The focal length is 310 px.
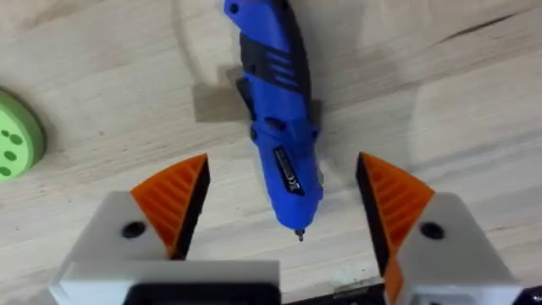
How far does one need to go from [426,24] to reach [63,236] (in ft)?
1.340

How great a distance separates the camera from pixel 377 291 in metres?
0.376

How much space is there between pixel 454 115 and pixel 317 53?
13.7 cm

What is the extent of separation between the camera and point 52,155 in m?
0.288

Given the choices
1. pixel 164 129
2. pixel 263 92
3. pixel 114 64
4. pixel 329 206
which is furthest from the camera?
pixel 329 206

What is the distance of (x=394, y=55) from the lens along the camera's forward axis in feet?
0.815

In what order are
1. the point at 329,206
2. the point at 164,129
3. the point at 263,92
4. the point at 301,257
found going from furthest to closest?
the point at 301,257 > the point at 329,206 > the point at 164,129 > the point at 263,92

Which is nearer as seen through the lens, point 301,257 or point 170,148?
point 170,148

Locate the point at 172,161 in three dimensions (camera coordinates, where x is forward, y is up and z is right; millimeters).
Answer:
(293, -13, -97)

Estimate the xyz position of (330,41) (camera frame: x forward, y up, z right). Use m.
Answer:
(0.243, 0.084, 0.044)

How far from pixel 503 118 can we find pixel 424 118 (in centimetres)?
7.1

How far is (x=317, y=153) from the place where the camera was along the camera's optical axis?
29.2 centimetres

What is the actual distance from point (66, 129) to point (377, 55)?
27.5 cm

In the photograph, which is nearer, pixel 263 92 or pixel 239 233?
pixel 263 92

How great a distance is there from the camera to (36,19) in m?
0.232

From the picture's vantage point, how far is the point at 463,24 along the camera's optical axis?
0.238 meters

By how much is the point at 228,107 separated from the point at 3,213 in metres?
0.266

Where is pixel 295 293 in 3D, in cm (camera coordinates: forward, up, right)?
(38.8, -18.3, 2.6)

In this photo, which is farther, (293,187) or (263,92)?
(293,187)

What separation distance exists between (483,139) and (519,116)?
34 millimetres

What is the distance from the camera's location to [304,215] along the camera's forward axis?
27.4cm

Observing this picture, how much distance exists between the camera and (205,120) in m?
0.274

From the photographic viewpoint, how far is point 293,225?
0.281 m
